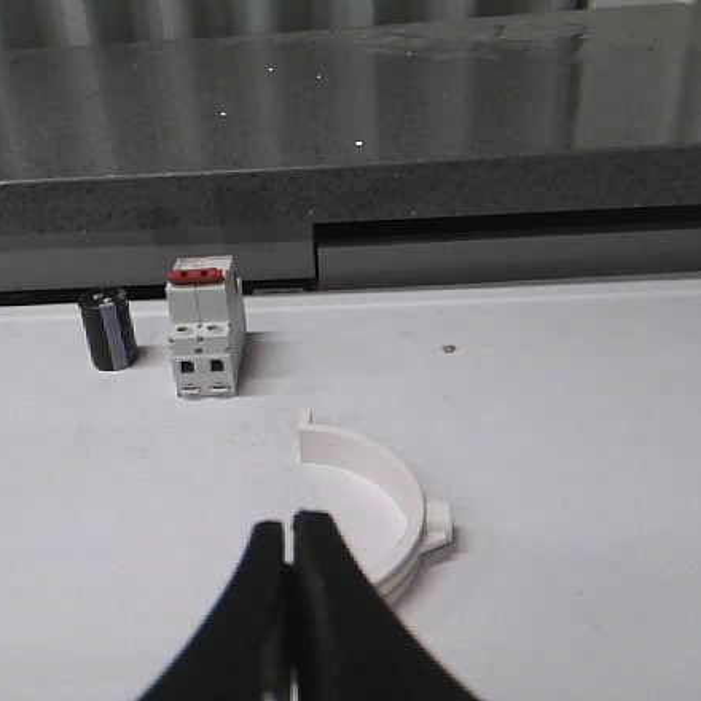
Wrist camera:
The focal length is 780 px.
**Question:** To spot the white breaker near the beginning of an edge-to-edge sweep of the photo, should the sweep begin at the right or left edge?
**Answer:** left

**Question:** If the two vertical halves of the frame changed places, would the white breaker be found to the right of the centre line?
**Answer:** yes

